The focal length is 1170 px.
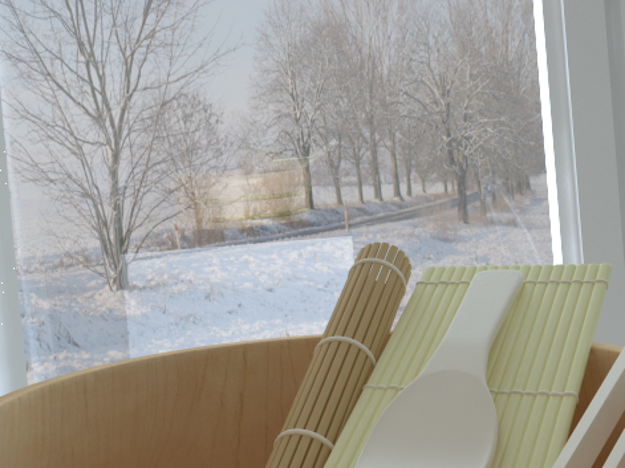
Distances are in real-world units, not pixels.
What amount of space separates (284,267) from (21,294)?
17.2 inches

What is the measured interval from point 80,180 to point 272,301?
1.23 feet

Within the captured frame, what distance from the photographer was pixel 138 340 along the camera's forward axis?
1936mm

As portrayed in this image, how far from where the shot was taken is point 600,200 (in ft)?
6.36

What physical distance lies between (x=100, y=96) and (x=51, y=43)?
0.12 metres

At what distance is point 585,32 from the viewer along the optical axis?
1911mm

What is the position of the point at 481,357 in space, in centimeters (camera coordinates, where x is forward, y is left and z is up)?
(65, -9, -7)

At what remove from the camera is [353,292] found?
2.39ft

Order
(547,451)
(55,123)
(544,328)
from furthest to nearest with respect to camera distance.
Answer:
(55,123) → (544,328) → (547,451)

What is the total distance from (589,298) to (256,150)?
4.10 ft

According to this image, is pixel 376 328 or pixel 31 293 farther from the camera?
pixel 31 293

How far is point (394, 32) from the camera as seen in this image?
192 cm

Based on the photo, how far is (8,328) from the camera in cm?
178

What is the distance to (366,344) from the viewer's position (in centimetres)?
70

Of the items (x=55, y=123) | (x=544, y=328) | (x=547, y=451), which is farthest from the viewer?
(x=55, y=123)

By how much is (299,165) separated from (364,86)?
166 millimetres

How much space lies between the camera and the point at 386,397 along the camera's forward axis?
2.17 feet

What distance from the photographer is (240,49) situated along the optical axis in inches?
75.0

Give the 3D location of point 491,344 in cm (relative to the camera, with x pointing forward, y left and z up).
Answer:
(67, -10, -6)

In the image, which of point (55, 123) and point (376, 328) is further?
point (55, 123)

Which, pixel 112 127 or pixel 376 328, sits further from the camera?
pixel 112 127

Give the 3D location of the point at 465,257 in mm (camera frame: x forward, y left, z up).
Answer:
(1963, -246, -37)

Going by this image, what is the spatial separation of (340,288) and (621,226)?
0.47 m
